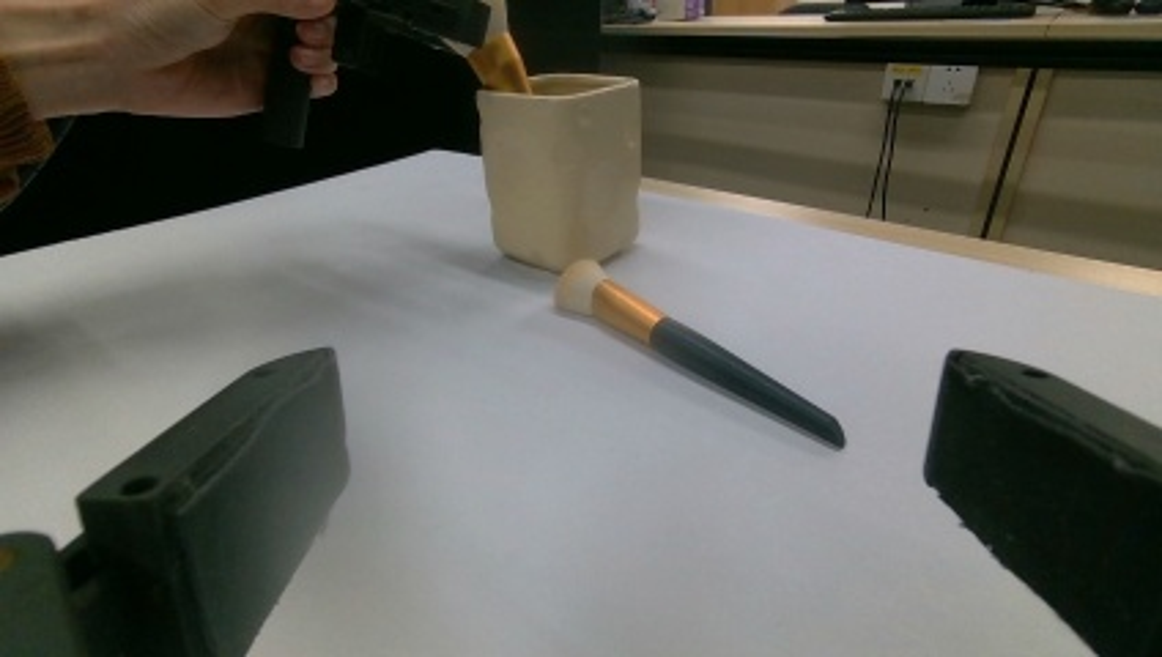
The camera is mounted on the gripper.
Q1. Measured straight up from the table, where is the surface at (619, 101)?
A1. Relative to the table, the height of the surface at (619, 101) is 0.099 metres.

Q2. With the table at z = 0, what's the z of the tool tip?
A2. The fingertips are 0.097 metres off the table.

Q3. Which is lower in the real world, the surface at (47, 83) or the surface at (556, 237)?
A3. The one that's lower is the surface at (556, 237).

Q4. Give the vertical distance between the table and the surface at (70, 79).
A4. The surface at (70, 79) is 0.131 metres above the table.

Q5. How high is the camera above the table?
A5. The camera is 0.159 metres above the table.

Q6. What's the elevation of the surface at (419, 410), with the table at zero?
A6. The surface at (419, 410) is 0.000 metres above the table.

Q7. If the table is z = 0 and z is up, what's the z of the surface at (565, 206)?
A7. The surface at (565, 206) is 0.047 metres above the table.

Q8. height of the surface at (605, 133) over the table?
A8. Measured up from the table, the surface at (605, 133) is at 0.083 metres.

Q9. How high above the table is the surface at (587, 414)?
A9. Measured up from the table, the surface at (587, 414) is at 0.000 metres.

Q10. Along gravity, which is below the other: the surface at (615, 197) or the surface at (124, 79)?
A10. The one that's lower is the surface at (615, 197).

